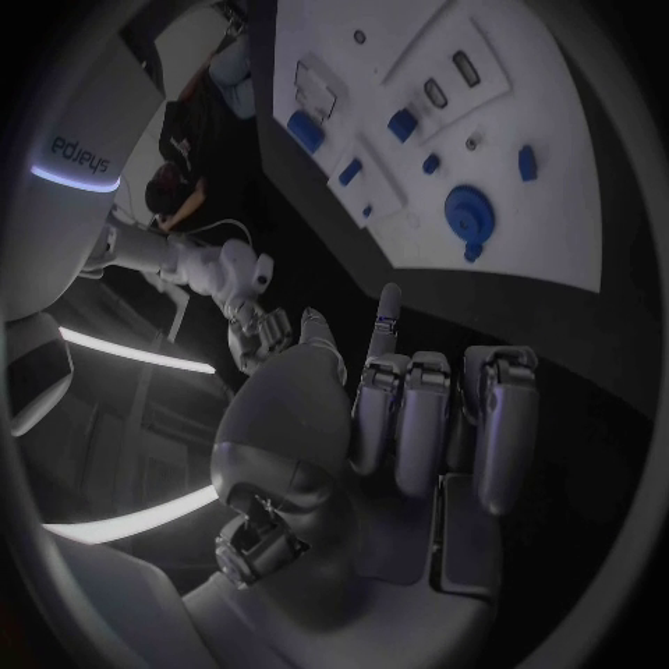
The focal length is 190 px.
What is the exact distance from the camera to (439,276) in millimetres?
318

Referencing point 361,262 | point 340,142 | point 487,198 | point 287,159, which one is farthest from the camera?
point 361,262

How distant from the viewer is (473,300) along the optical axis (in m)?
0.279

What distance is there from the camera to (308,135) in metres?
0.233

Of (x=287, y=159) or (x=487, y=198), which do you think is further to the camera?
(x=287, y=159)

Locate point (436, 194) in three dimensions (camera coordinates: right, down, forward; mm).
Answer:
(125, -142, 194)

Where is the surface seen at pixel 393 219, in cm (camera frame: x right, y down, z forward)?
(9.9, -16.5, 30.3)

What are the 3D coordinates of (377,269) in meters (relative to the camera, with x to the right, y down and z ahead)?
(0.112, -0.150, 0.519)

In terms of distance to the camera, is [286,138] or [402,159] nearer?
[402,159]

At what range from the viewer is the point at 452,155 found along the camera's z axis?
5.46 inches

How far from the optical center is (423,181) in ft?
0.642

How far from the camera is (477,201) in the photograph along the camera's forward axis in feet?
0.480

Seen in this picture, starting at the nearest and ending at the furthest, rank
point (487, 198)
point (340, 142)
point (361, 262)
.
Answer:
point (487, 198) → point (340, 142) → point (361, 262)

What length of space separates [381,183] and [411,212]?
0.059 meters

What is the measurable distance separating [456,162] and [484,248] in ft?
0.321

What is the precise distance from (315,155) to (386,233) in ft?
0.611

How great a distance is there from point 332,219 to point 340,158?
230mm

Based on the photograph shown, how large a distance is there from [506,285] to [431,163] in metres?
0.164

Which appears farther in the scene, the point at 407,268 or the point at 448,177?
the point at 407,268

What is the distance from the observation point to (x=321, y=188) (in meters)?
0.403

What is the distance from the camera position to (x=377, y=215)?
304 mm

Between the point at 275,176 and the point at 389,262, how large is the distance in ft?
1.423

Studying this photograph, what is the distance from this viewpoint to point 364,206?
31.3 centimetres
